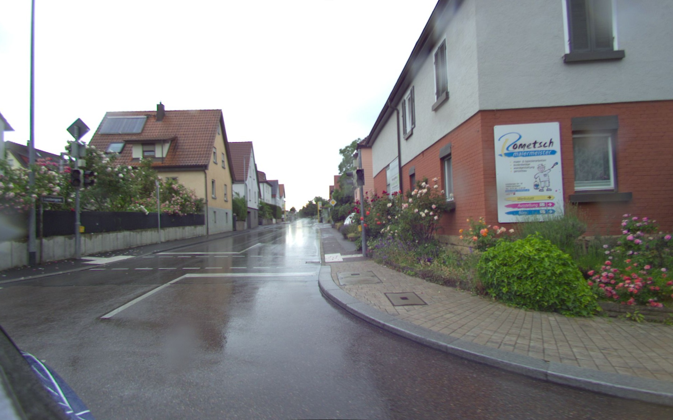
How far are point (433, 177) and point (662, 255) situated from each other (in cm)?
599

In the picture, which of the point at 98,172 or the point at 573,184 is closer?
the point at 573,184

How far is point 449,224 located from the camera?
940 cm

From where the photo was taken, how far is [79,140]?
13.9m

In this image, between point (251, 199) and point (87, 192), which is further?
point (251, 199)

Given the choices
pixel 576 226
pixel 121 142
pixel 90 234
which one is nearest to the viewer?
pixel 576 226

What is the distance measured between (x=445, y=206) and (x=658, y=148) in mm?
4292

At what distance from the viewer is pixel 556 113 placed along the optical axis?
7.22m

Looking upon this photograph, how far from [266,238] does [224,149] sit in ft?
87.2

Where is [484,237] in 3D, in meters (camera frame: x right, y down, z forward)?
(2.95, 0.53, 6.73)

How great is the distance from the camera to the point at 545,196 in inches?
282

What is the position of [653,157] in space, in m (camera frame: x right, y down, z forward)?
(6.45, -0.99, 7.00)

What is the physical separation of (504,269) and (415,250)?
454 centimetres

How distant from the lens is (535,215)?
705 centimetres

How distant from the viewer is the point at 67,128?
11943mm

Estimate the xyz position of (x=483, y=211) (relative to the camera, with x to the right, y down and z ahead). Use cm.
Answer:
(326, 5, 750)

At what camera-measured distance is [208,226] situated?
2675 centimetres

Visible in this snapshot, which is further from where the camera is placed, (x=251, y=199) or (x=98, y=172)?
(x=251, y=199)

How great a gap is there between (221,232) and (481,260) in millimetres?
26585

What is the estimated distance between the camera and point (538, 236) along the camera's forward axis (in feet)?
21.3

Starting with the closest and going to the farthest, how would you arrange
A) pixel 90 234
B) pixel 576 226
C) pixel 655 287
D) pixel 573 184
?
pixel 655 287, pixel 576 226, pixel 573 184, pixel 90 234

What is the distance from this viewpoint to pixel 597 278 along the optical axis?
5321mm

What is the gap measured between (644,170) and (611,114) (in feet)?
4.16
